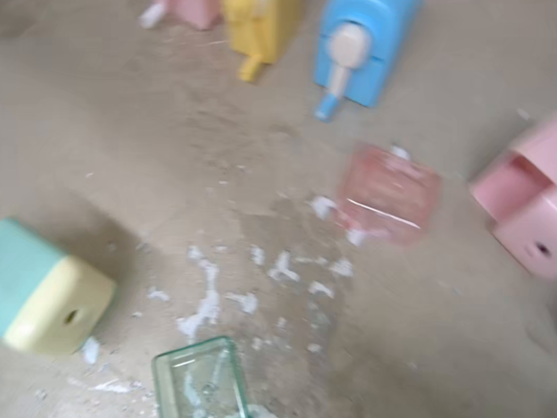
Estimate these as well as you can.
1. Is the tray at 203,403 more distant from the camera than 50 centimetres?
No.
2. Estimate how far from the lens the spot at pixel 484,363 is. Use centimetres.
Roughly 24.2 centimetres.
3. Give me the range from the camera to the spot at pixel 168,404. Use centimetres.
Roughly 21.9 centimetres from the viewpoint.
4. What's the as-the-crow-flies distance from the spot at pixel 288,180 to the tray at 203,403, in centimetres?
I get 16.9 centimetres.
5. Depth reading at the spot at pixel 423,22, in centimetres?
36.8 centimetres.
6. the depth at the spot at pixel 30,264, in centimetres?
Maybe 17.4 centimetres.
